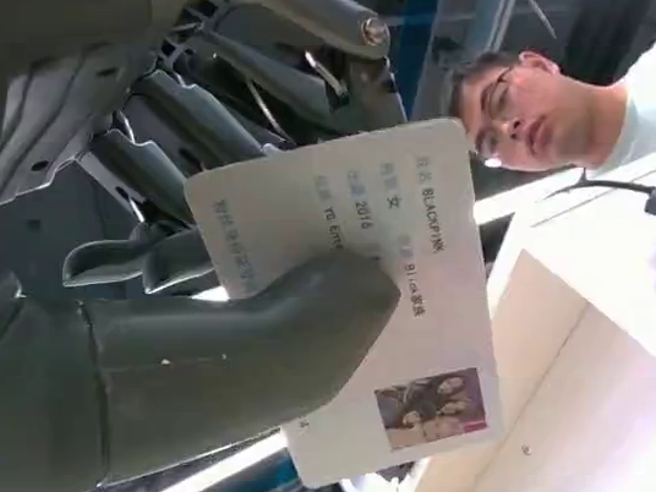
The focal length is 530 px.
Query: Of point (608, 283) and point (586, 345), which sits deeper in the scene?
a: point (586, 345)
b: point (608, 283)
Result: a
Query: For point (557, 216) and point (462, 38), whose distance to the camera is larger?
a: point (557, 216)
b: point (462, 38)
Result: b
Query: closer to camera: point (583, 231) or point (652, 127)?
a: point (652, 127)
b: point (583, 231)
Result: b
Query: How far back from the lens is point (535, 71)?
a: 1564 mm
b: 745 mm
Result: b
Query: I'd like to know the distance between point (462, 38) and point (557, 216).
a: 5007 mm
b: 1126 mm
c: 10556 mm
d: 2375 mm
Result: d
